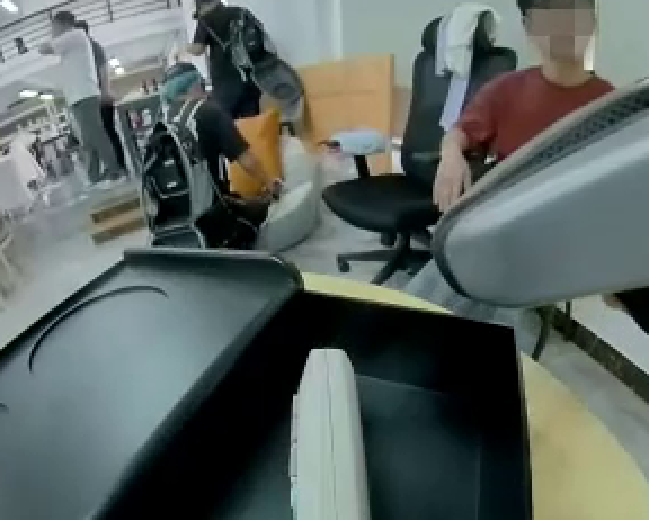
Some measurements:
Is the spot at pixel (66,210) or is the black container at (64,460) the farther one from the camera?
the spot at pixel (66,210)
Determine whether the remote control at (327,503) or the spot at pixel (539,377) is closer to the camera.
the remote control at (327,503)
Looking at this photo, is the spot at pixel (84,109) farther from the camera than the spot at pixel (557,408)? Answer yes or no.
yes
